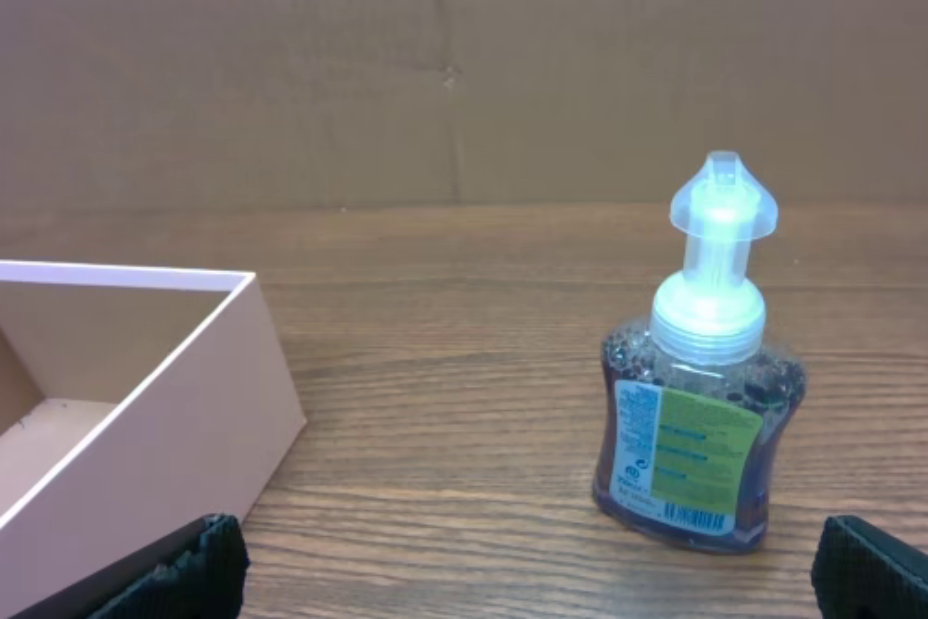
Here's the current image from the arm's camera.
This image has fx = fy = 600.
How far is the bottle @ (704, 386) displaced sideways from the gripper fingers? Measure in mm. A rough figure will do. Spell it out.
Right sixty-nine millimetres
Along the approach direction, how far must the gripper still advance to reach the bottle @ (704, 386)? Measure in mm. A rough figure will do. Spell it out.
One hundred twenty-eight millimetres
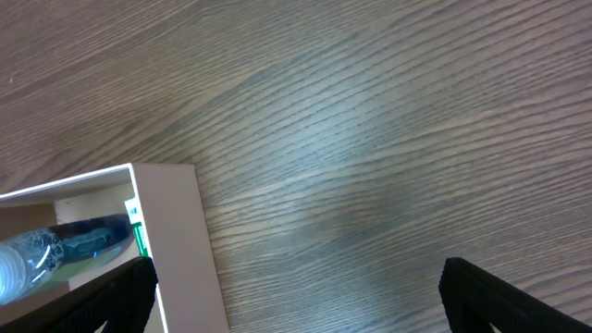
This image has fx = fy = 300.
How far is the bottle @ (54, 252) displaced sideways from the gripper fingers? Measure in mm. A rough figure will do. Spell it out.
Left two hundred millimetres
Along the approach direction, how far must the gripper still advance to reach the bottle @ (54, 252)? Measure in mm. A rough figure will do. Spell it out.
One hundred twenty-two millimetres
